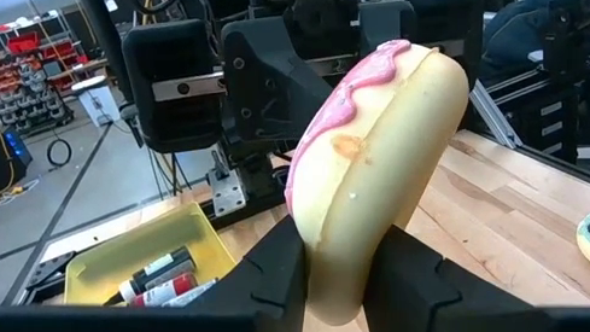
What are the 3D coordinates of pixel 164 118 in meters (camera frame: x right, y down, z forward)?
(-0.067, -0.024, 0.199)

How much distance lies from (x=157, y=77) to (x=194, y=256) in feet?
1.313

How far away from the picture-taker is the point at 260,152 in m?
0.607

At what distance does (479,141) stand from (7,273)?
2915 mm

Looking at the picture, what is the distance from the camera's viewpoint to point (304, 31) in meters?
0.201

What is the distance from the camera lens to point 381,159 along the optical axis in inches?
3.06

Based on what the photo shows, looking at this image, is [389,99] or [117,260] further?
[117,260]

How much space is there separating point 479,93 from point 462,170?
0.435ft

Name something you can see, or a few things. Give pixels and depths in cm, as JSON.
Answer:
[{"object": "donut", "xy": [372, 163], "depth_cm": 7.8}]

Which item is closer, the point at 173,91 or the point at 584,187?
the point at 173,91

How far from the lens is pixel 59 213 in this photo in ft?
10.129

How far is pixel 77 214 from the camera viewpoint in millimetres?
2993

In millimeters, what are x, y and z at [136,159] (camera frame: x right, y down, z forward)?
(-1499, -59, 3704)

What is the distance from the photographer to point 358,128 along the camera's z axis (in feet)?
0.263

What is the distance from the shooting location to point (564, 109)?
2.222 ft

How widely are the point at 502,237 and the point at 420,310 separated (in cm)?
42.0

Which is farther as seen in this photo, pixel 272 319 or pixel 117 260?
pixel 117 260

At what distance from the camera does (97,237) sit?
0.690 metres
